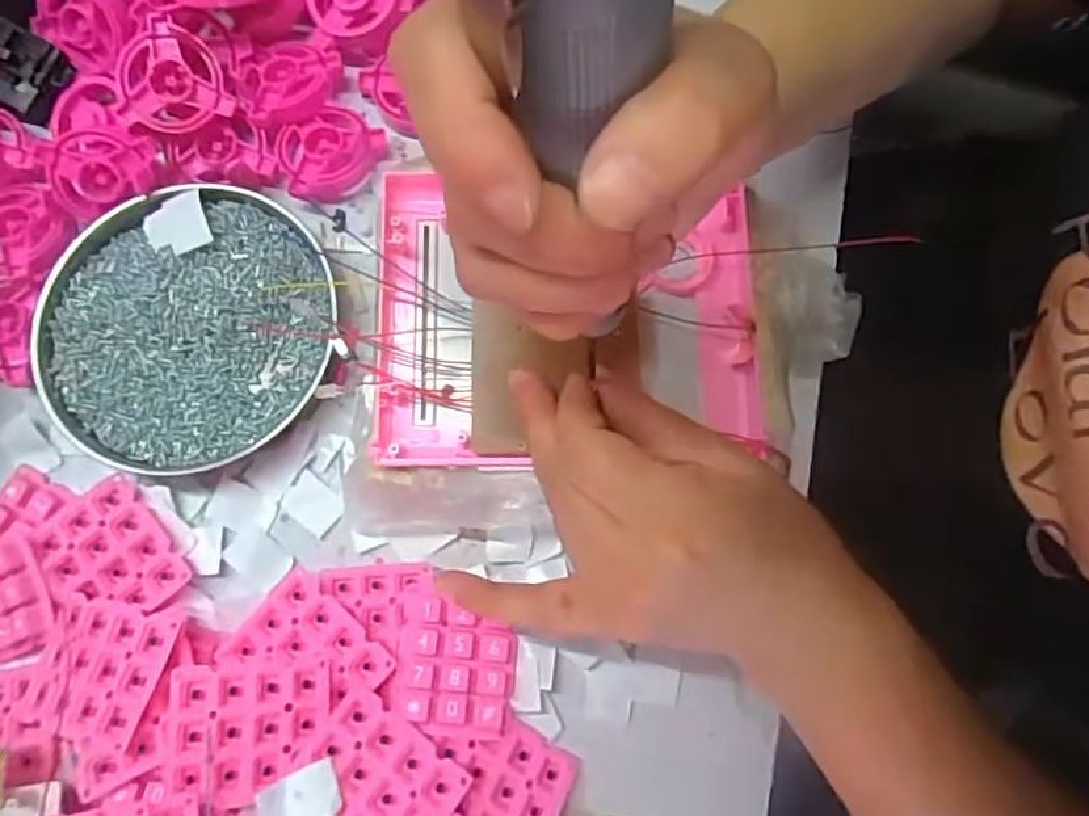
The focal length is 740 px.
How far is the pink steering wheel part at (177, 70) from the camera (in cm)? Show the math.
Endpoints: (117, 77), (225, 77)
Real size ≈ 5.3 cm
Apparent size = 225 - 117 = 108 px
Distance = focal length · real size / apparent size = 740 · 5.3 / 108 = 36.3 cm
